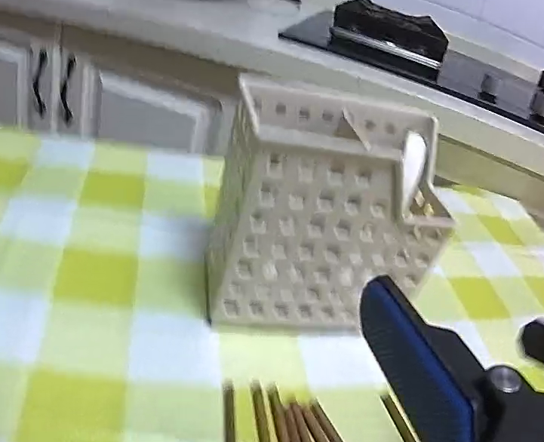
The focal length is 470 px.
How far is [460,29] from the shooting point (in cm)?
103.1

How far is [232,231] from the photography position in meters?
0.27

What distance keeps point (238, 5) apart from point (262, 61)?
1.016ft

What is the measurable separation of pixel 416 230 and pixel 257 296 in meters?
0.11

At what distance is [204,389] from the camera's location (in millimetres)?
268

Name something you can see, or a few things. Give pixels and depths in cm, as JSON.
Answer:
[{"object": "white spoon", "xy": [415, 157], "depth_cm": 32.2}, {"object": "white slotted utensil basket", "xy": [319, 240], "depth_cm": 27.3}, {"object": "stove", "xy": [394, 32], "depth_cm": 75.7}]

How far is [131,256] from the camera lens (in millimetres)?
343

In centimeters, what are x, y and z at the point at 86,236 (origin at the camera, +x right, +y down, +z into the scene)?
(-14.5, 1.4, 34.6)

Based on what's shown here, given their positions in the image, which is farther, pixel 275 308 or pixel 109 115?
pixel 109 115

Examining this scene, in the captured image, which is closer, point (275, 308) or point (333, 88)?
point (275, 308)

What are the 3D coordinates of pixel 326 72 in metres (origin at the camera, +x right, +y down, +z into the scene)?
(0.076, -0.192, 0.593)

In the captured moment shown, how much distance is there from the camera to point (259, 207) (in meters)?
0.25

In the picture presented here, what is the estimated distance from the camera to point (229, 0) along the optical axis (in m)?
0.88

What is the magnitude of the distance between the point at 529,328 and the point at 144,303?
23.9 centimetres

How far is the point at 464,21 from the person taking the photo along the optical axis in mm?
1017

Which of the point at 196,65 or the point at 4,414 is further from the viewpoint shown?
the point at 196,65

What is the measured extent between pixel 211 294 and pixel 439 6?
1018 mm

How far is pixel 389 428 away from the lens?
0.28 metres
